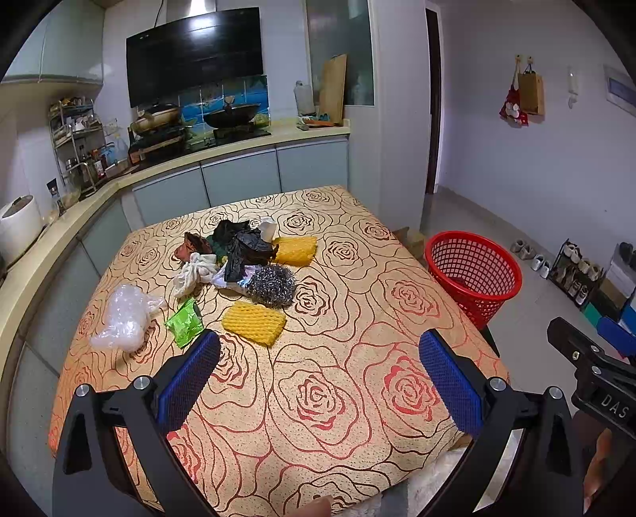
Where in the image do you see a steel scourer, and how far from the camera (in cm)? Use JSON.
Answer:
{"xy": [272, 284], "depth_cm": 32.1}

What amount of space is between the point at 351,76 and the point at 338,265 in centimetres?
107.1

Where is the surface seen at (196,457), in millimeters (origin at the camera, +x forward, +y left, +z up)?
(165, 121, -192)

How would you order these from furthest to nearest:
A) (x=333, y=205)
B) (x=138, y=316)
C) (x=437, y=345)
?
1. (x=333, y=205)
2. (x=138, y=316)
3. (x=437, y=345)

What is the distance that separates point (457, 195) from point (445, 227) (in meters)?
0.659

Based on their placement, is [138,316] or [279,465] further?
[138,316]

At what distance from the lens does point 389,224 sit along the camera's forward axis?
1.233m

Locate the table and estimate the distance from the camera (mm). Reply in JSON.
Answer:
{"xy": [358, 398], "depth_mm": 222}

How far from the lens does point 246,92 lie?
49.47 inches

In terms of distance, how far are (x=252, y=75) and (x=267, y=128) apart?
386mm

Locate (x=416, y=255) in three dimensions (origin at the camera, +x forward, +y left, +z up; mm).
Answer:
(1199, -510, 49)

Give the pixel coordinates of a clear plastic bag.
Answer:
(121, 318)

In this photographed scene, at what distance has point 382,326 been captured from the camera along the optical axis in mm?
293

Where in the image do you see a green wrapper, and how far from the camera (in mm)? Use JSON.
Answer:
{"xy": [185, 322], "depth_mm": 287}

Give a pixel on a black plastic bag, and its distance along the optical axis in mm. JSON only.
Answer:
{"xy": [243, 246], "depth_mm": 349}

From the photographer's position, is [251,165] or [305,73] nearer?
[251,165]

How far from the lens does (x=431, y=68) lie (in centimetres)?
154.4

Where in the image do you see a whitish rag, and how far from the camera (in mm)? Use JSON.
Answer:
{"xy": [195, 272], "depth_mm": 347}

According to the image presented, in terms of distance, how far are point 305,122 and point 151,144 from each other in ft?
2.687

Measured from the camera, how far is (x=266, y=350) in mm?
276

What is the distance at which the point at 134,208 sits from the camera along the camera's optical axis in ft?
3.014

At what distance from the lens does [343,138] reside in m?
1.140

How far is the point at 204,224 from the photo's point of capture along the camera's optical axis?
555mm
